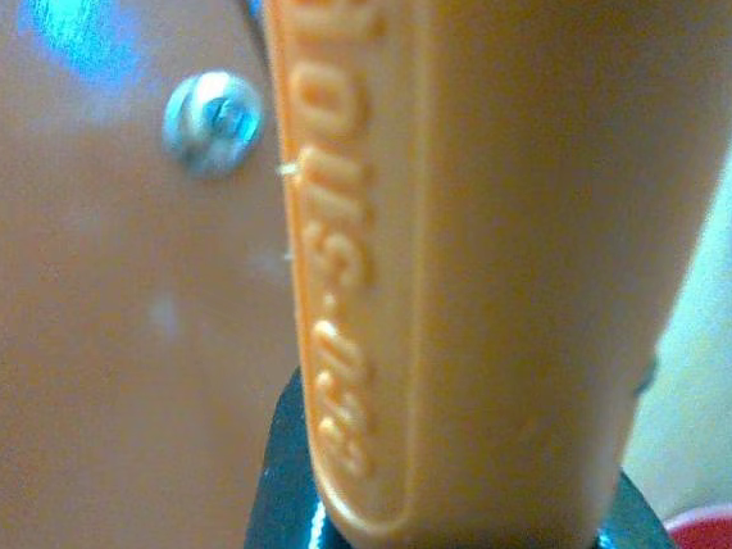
41 millimeters — is pixel x=387, y=494 closer than that to the camera?
Nope
How far does the camera sit from pixel x=32, y=191, in millimeters?
Around 310 millimeters
Check if pixel x=344, y=346 is closer to camera than pixel x=105, y=28.
Yep
camera to pixel x=523, y=113 distance pls
Measure in millimeters.
Around 42 millimeters
Give the depth of pixel x=185, y=276 relative to the camera. Measure in millimeters.
Around 358 millimeters
If I'm looking through this camera, how far away is pixel x=3, y=95, in millimeters?
Around 292 millimeters
What's the as-the-crow-flies distance from pixel x=185, y=276 to pixel x=387, y=494, in millimeters?
Around 319 millimeters
